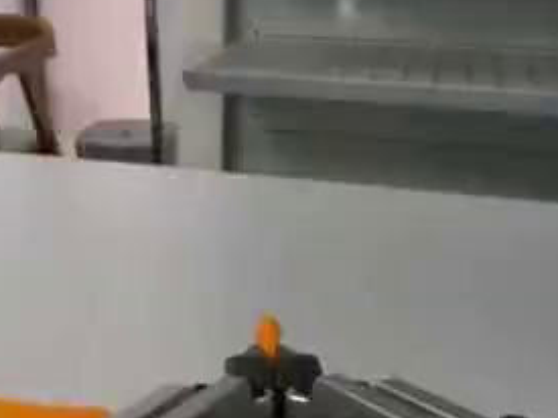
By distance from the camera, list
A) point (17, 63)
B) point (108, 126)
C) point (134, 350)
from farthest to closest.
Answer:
point (108, 126), point (17, 63), point (134, 350)

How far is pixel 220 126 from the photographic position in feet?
5.148

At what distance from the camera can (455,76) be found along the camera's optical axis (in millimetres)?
1277

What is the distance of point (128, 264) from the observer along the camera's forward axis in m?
0.436

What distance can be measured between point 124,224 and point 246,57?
965mm

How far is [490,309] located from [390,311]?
5.8 centimetres

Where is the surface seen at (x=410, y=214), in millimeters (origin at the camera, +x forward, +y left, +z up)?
(524, -101, -4)

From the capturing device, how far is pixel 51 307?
0.386 metres

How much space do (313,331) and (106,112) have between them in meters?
1.815

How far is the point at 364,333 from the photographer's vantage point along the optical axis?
1.207 ft

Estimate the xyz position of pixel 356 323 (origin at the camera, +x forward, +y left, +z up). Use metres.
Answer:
(0.376, -0.043, -0.064)

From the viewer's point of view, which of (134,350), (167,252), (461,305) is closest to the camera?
(134,350)

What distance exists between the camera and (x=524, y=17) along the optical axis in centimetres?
145.8

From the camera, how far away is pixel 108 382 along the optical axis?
0.324m

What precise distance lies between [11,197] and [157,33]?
71.7 cm

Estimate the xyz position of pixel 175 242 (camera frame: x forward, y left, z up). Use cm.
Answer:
(47.0, 7.3, -2.4)

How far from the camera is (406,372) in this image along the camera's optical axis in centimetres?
33.7

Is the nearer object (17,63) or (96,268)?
(96,268)

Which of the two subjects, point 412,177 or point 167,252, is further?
point 412,177

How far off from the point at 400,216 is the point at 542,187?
114.5 cm

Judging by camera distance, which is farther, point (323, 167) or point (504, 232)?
point (323, 167)

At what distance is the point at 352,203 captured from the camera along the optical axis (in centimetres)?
54.0

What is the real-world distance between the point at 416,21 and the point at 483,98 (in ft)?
1.305
